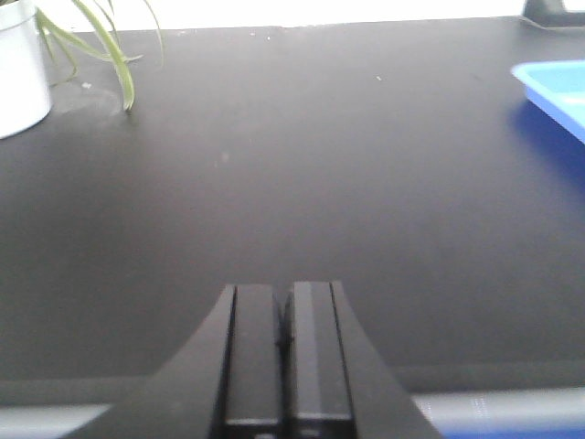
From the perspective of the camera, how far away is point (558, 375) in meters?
0.245

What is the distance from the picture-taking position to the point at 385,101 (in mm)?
550

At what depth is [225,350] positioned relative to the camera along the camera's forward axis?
89mm

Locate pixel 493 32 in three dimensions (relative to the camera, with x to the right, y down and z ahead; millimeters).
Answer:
(353, -283, 767)

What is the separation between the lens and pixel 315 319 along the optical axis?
10.1 cm

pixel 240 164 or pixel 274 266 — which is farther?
pixel 240 164

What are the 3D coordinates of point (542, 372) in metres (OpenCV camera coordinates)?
(0.140, 0.092, 0.246)

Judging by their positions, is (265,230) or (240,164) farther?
(240,164)

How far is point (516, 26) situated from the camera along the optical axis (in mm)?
795

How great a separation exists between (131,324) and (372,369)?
234 mm

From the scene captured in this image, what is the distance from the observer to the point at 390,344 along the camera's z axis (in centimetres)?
26.3

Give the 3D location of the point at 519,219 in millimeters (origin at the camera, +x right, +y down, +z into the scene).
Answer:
(183, 14, 353)

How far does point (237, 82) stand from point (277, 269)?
14.55 inches

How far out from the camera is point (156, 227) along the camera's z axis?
36.1cm

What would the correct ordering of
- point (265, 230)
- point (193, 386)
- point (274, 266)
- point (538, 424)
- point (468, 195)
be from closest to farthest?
point (193, 386), point (538, 424), point (274, 266), point (265, 230), point (468, 195)

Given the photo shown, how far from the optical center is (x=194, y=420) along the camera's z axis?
0.067 meters

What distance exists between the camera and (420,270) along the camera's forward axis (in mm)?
311

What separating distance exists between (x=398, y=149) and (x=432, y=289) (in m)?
0.190

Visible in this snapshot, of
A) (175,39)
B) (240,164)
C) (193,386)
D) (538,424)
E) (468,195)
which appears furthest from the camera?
(175,39)

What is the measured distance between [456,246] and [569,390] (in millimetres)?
116

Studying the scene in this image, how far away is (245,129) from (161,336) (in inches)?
10.98

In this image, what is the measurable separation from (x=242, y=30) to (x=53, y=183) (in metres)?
0.509

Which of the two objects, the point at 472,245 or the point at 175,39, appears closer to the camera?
the point at 472,245
